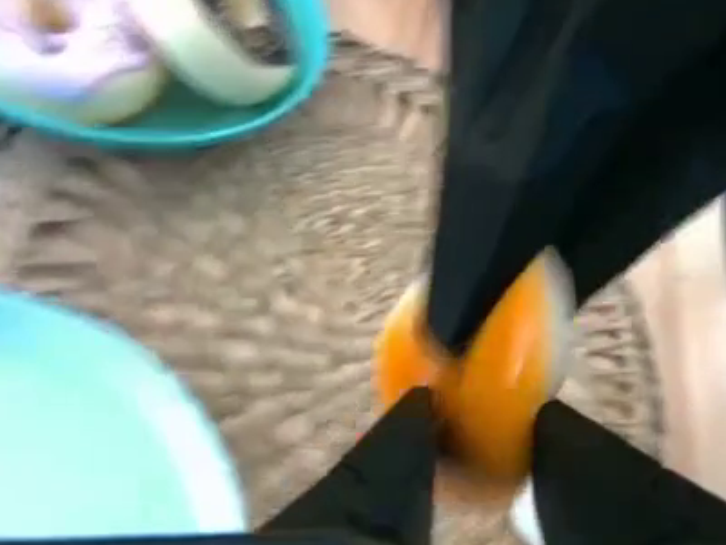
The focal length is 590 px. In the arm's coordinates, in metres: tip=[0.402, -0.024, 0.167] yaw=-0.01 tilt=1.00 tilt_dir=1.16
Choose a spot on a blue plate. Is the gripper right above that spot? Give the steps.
Blue plate: pixel (31, 435)
Where the gripper would land: (257, 541)
Gap right in the picture ≈ -0.081 m
Gap up in the picture ≈ 0.025 m
Picture right, in the arm's axes = (cos(yaw), sin(yaw)) = (cos(-0.01), sin(-0.01)) = (1.000, -0.010)
Picture up, in the arm's axes = (-sin(yaw), cos(yaw)) = (0.010, 1.000)
Move = gap right · picture right + gap up · picture up = -0.081 · (1.000, -0.010) + 0.025 · (0.010, 1.000) = (-0.081, 0.026) m
New position = tip + move = (0.402, -0.024) + (-0.081, 0.026) = (0.321, 0.002) m
Distance to move = √((-0.081)² + 0.026²) = 0.085 m
Lined up (within 0.02 m)? 0.085 ≥ 0.02, so no
